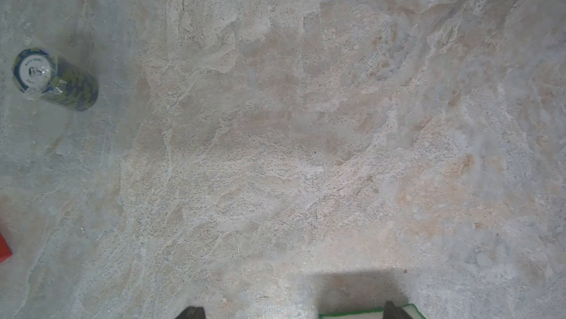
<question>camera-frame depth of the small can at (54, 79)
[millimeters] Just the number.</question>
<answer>207</answer>
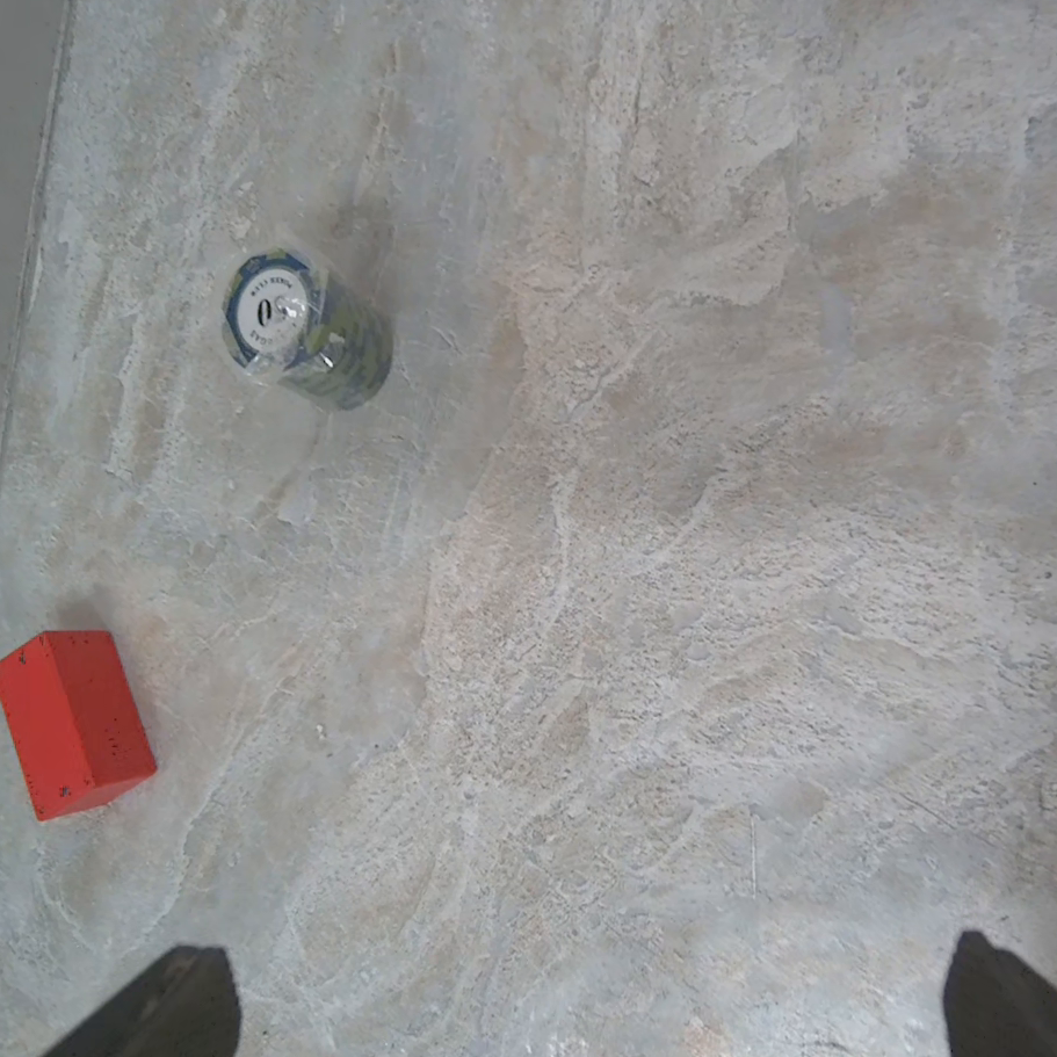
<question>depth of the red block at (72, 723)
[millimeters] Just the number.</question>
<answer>273</answer>
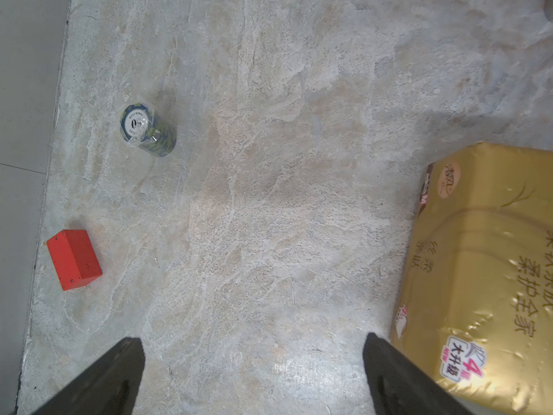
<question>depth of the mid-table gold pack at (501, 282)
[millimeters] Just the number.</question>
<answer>144</answer>
